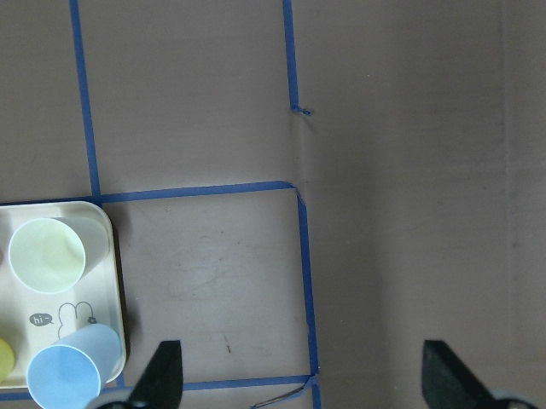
- left or right the cup at pixel (52, 251): Left
- the cup at pixel (52, 251) distance to camera: 48 cm
